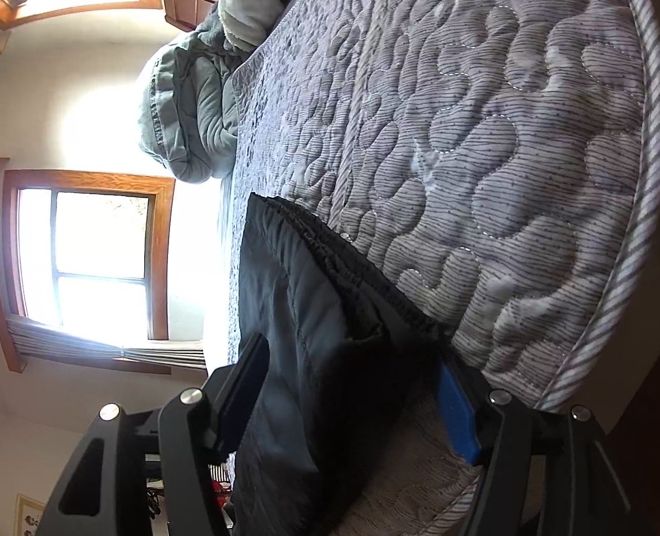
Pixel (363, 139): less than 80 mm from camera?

nope

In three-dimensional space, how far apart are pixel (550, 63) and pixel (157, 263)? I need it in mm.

approx. 2429 mm

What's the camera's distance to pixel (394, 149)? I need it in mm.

approx. 130 mm

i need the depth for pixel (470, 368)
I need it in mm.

approx. 85 mm

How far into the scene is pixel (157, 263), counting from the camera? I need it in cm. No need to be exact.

approx. 203 cm

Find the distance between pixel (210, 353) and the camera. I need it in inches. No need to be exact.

approx. 59 in

